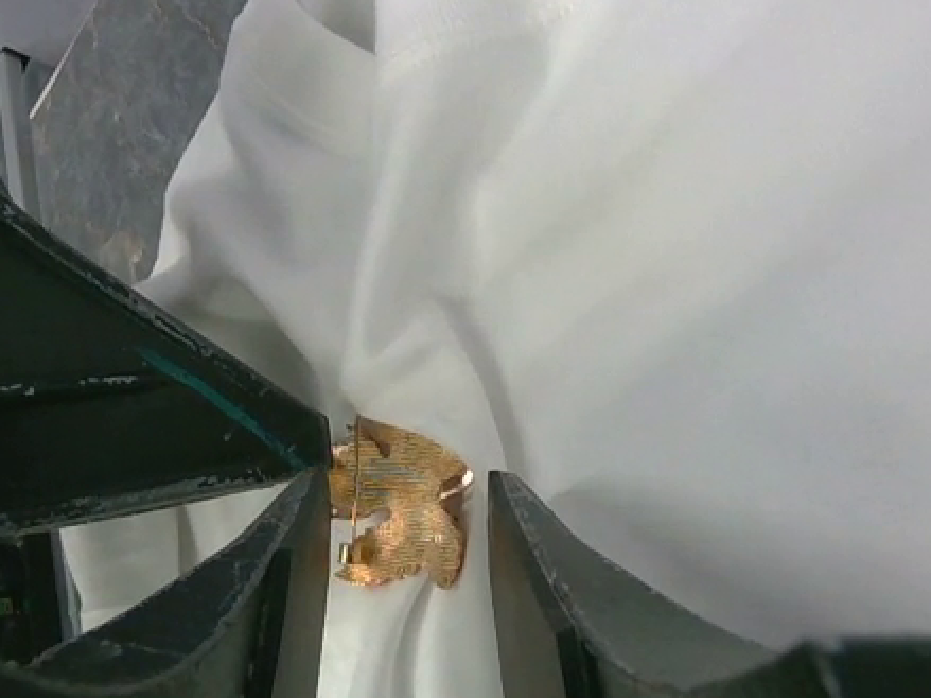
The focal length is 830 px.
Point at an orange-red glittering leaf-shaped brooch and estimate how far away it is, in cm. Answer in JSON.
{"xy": [397, 480], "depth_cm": 17.4}
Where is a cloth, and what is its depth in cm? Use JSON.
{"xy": [666, 187], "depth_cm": 15.6}
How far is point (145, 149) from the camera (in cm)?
30.8
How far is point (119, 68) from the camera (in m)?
0.336
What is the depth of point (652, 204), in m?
0.157
